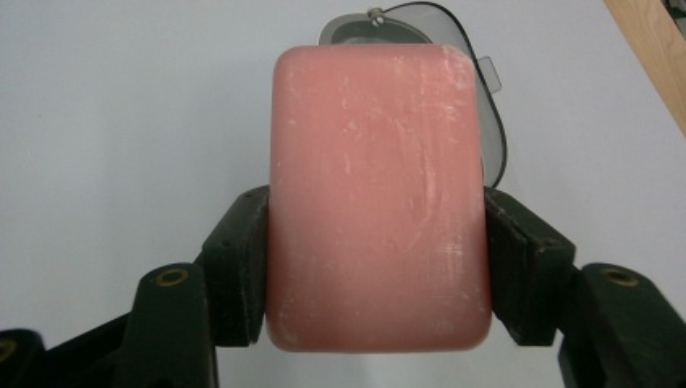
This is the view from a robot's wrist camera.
<question>Report the depth difference of pixel (x=26, y=270) with respect to the pink soap bar seen at (x=377, y=201).</question>
<answer>10.4 cm</answer>
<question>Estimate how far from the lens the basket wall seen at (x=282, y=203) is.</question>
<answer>The camera can't see the basket wall from here.</answer>
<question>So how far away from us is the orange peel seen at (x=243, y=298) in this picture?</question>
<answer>I can't tell, because I don't see any orange peel.</answer>
<question>What distance is pixel (x=565, y=28) from the camera at?</question>
<answer>27.7 cm</answer>
